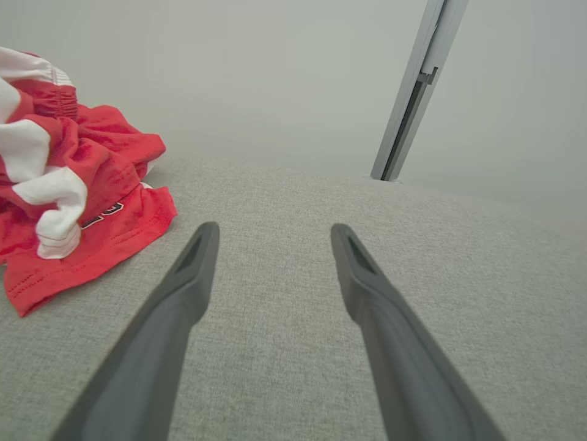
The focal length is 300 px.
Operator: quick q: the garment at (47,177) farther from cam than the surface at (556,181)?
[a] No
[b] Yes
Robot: a
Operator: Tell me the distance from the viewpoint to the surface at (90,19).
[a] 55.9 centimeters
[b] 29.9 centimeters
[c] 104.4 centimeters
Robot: a
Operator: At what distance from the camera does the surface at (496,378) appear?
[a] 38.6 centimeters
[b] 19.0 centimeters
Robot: b
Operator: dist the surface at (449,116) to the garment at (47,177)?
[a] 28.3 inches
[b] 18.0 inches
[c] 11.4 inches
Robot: a
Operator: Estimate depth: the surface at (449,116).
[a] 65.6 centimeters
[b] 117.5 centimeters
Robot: a
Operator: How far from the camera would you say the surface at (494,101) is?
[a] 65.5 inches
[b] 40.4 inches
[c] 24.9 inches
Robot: c
